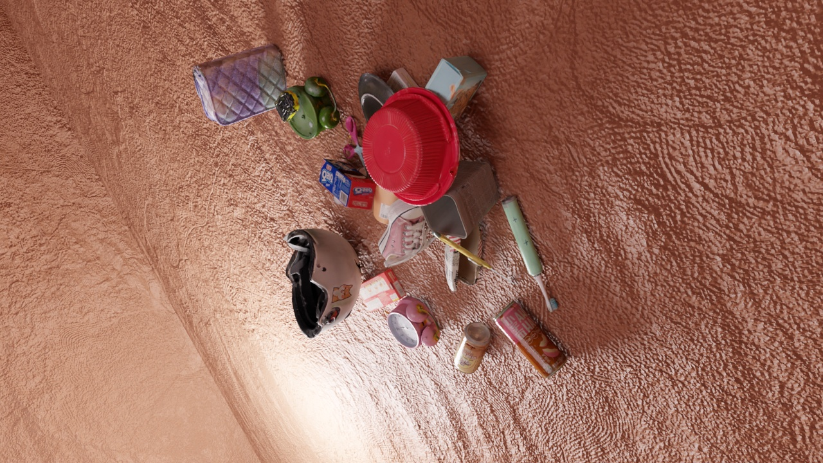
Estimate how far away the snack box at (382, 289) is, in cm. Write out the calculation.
Edges: (362, 302), (399, 282)
Physical size ≈ 10.2 cm
Size in pixels = √((399 − 362)² + (302 − 282)²) = 42 px
Focal length ≈ 590 px
Depth = focal length × physical size ÷ size in pixels = 590 × 10.2 ÷ 42 = 143.3 cm
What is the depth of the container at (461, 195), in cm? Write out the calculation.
Edges: (489, 165), (433, 230)
Physical size ≈ 14.9 cm
Size in pixels = √((489 − 433)² + (230 − 165)²) = 86 px
Depth = focal length × physical size ÷ size in pixels = 590 × 14.9 ÷ 86 = 102.2 cm
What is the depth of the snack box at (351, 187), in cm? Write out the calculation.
Edges: (320, 171), (373, 200)
Physical size ≈ 12.6 cm
Size in pixels = √((373 − 320)² + (200 − 171)²) = 60 px
Depth = focal length × physical size ÷ size in pixels = 590 × 12.6 ÷ 60 = 123.9 cm
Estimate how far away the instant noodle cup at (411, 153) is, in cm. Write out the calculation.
Edges: (412, 87), (412, 204)
Physical size ≈ 18.9 cm
Size in pixels = 204 − 87 = 117 px
Depth = focal length × physical size ÷ size in pixels = 590 × 18.9 ÷ 117 = 95.3 cm
